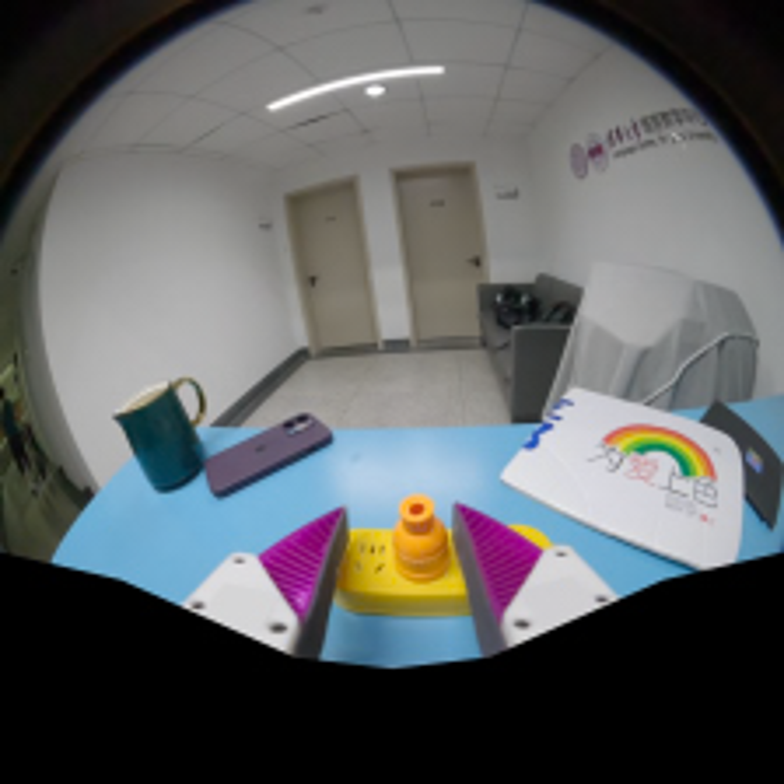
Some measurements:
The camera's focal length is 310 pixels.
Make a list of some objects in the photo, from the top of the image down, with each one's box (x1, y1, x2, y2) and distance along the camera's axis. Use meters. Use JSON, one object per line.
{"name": "beige door", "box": [396, 168, 486, 340], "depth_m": 2.936}
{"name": "beige door", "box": [287, 182, 378, 350], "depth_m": 3.137}
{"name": "gray sofa", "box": [480, 273, 581, 424], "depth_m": 1.444}
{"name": "black bag", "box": [494, 287, 539, 329], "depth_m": 2.321}
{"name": "teal ceramic mug", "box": [116, 378, 206, 490], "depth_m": 0.276}
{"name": "purple smartphone", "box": [206, 413, 332, 497], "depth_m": 0.358}
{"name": "orange plastic bottle", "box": [392, 494, 452, 581], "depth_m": 0.144}
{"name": "yellow power strip", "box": [336, 525, 550, 616], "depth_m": 0.159}

